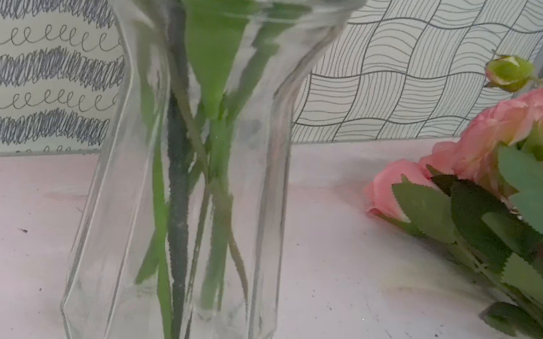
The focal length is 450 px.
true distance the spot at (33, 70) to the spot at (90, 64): 53 mm
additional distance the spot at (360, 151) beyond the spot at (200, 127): 406 mm
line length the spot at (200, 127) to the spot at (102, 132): 317 mm
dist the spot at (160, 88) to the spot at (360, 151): 430 mm
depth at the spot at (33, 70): 366 mm
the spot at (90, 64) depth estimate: 394 mm
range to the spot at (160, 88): 146 mm
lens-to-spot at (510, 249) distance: 363 mm
